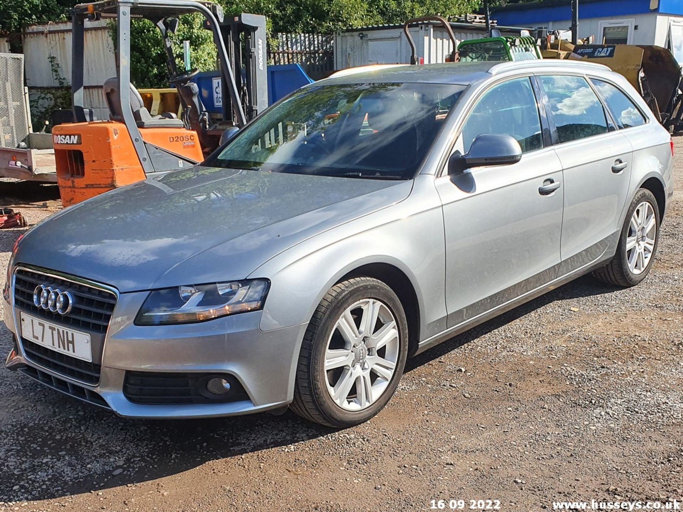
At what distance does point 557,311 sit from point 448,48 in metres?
17.1

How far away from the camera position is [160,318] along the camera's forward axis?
2.93 metres

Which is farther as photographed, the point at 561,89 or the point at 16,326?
the point at 561,89

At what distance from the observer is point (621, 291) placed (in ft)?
18.3

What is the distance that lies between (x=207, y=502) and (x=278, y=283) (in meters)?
0.93

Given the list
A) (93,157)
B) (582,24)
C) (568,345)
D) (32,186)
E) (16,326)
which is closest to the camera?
(16,326)

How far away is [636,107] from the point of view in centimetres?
556

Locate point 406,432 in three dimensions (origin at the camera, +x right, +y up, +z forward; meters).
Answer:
(0.31, -0.85, 3.45)

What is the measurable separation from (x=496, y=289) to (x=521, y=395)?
62 cm

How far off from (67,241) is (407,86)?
2.20 metres

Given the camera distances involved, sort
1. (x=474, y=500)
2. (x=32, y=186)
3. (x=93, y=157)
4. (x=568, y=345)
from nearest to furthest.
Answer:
1. (x=474, y=500)
2. (x=568, y=345)
3. (x=93, y=157)
4. (x=32, y=186)

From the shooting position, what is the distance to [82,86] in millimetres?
8469

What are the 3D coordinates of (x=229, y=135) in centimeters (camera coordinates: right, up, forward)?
(-78, 84, 502)

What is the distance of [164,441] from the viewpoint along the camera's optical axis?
132 inches

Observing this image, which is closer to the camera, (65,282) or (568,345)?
(65,282)

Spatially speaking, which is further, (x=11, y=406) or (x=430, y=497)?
(x=11, y=406)

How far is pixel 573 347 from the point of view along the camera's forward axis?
449 cm

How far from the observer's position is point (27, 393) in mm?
3879

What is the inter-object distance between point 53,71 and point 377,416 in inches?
743

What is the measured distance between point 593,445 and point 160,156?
5.68 metres

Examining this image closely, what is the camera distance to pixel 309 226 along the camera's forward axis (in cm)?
322

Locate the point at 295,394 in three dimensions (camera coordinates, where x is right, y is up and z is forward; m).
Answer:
(-0.20, -0.62, 3.20)

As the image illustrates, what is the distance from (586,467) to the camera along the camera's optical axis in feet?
10.2
